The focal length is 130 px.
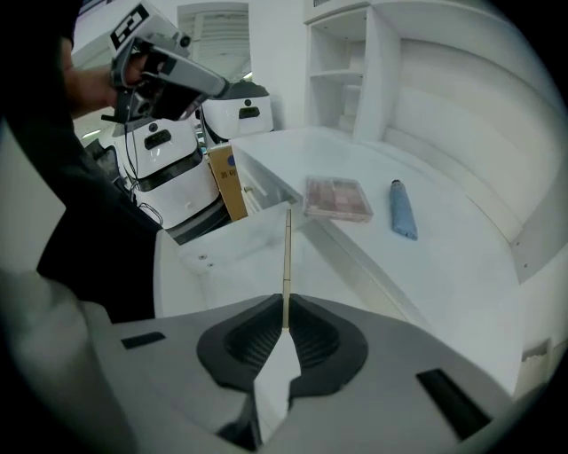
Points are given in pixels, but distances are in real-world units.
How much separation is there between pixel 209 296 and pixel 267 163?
11.34 inches

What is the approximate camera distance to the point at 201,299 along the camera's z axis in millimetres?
201

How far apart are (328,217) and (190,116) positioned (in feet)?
3.756

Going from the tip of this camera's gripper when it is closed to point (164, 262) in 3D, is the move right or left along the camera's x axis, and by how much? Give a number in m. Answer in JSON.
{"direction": "left", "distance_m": 0.163}

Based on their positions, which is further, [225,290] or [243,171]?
[243,171]

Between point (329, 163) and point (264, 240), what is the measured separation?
216 mm

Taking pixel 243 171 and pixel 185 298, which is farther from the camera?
pixel 243 171

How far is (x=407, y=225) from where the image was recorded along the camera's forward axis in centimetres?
13.8

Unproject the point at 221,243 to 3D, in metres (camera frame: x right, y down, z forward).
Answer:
(-0.111, 0.028, 0.220)

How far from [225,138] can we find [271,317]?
1134mm

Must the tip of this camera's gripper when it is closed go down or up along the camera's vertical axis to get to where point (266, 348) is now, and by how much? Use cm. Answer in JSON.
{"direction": "down", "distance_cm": 3.3}

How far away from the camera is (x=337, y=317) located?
0.062 m

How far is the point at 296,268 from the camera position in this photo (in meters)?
0.254

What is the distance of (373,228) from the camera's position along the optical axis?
14.5 cm

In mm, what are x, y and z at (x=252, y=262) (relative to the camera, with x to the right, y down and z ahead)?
(-66, 70, 263)

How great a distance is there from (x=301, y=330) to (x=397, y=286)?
0.099 m

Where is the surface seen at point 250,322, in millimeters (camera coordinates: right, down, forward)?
(-19, 52, 63)

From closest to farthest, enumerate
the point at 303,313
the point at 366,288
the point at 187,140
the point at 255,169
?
the point at 303,313 < the point at 366,288 < the point at 255,169 < the point at 187,140

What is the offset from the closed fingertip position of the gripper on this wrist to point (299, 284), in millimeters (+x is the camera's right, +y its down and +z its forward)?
(34, 51, 127)

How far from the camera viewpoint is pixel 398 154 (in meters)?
0.357

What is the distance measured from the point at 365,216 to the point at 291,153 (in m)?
0.240

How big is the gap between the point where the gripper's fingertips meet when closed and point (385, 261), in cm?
11.3

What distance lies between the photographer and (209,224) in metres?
1.041

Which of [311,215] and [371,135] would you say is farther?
[371,135]

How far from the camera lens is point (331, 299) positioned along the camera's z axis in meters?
0.214

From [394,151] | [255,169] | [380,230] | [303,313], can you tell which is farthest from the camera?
[394,151]

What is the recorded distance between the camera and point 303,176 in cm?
22.2
